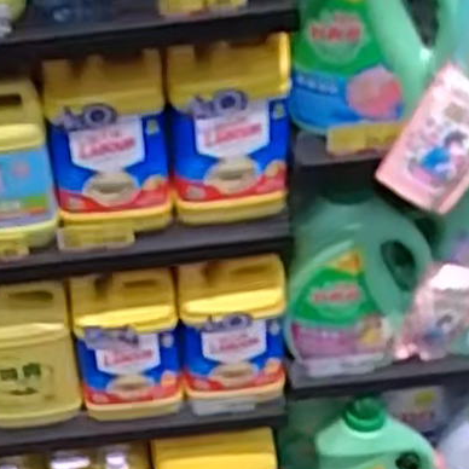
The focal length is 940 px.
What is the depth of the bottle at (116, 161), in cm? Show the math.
Opposite edges: (98, 55), (118, 246)
True size: about 23.2 cm
Apparent size = sqrt((118 - 98)^2 + (246 - 55)^2) = 192 px
Distance from the camera = focal length * true size / apparent size = 940 * 23.2 / 192 = 113.6 cm
